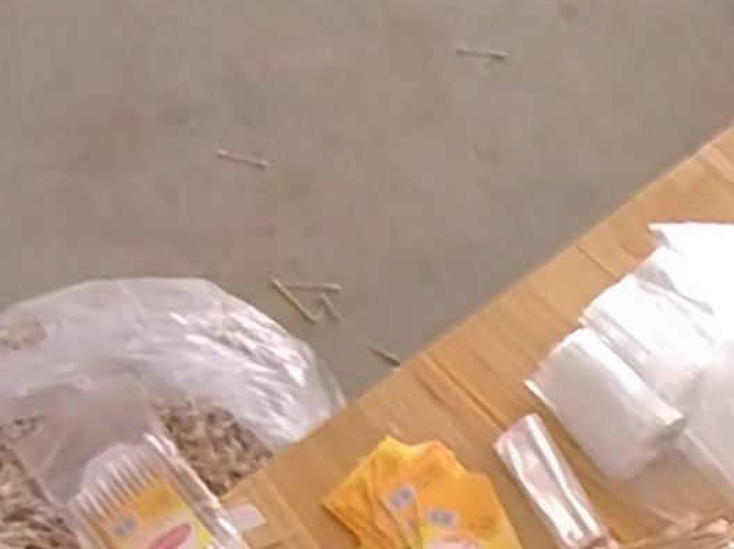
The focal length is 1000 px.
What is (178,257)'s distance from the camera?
1.133 meters

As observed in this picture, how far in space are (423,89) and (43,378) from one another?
0.660m

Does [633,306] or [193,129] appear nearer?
[633,306]

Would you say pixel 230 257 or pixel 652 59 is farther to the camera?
pixel 652 59

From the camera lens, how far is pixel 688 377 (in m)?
0.502

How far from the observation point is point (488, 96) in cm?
131.4

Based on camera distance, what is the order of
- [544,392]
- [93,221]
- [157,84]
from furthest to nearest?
[157,84]
[93,221]
[544,392]

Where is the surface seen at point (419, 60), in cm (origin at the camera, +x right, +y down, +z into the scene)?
(7.1, -29.0, 134.0)

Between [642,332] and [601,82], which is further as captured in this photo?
[601,82]

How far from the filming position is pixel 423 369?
0.537 meters

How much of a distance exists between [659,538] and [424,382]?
0.452 ft

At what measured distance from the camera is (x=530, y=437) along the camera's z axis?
500 millimetres

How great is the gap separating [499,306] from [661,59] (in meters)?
0.895

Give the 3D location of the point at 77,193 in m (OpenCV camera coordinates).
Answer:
(-0.368, -0.103, 1.261)

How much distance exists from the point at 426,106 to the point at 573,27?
266mm

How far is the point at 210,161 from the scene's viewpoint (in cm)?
123.8

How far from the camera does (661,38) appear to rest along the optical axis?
4.486ft

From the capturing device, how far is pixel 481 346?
1.793 ft

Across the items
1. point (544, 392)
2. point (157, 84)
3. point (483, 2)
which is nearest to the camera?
point (544, 392)

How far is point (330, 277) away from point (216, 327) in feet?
0.728

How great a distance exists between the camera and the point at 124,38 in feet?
4.655

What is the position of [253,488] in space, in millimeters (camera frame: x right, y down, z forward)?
(-56, 106, 500)

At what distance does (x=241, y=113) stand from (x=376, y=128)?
174 mm
